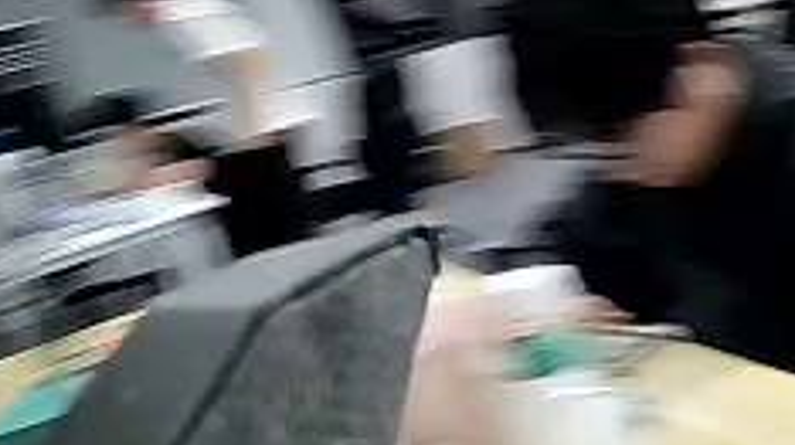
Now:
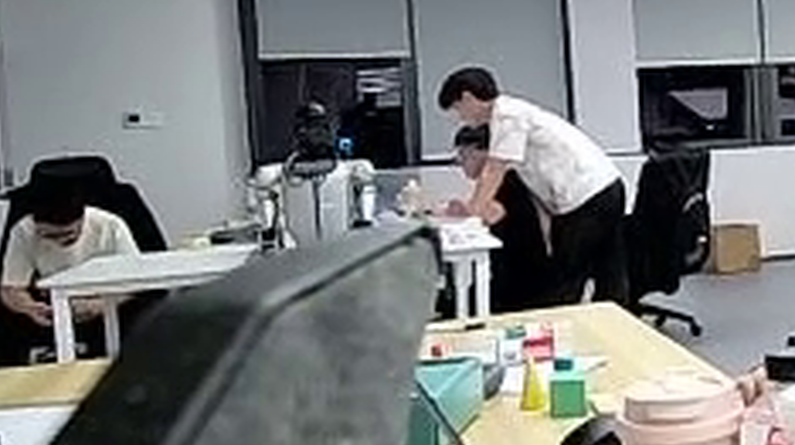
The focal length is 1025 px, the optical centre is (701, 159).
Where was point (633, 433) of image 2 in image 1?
hidden
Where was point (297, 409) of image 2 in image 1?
on the gripper
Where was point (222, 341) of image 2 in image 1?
on the gripper
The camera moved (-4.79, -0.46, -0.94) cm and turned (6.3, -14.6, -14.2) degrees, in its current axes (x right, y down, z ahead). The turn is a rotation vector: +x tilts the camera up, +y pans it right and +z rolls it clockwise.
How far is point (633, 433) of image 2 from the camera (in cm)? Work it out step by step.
Same point in image 1: hidden, so can't triangulate
Estimated depth ~ 67.0 cm
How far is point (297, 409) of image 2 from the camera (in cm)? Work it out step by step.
Same point in image 1: it moves with the camera, so can't triangulate
Estimated depth ~ 7.3 cm
